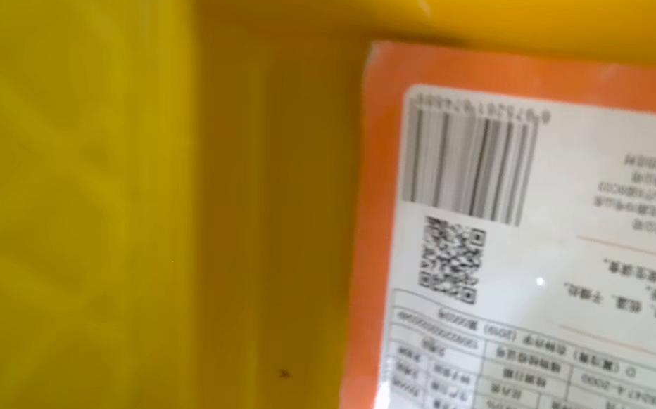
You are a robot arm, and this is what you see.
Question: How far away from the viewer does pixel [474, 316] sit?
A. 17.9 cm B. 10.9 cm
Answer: B

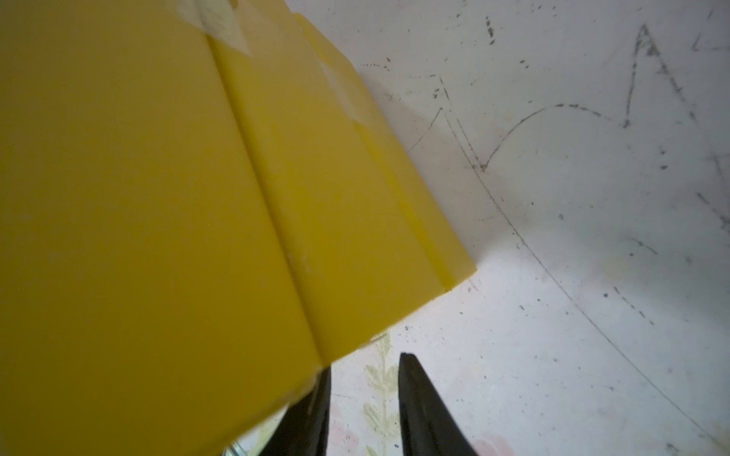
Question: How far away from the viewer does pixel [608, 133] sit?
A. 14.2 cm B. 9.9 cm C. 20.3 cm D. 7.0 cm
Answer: A

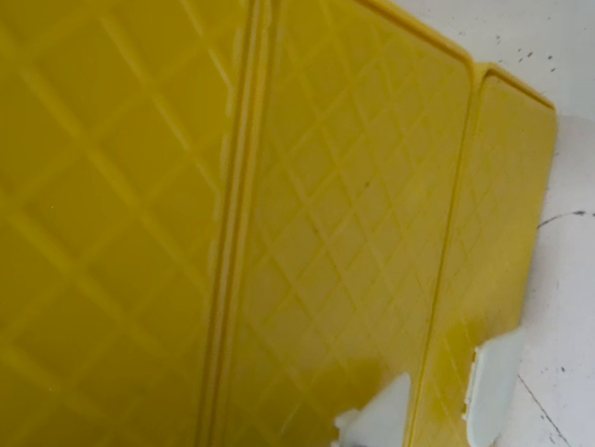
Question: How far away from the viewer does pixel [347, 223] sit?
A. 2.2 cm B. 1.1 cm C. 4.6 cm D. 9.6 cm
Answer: D

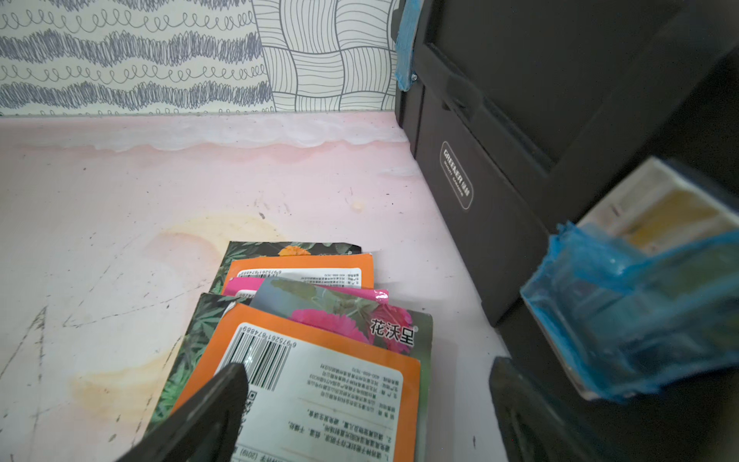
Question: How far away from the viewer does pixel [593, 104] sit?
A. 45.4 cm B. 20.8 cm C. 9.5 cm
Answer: C

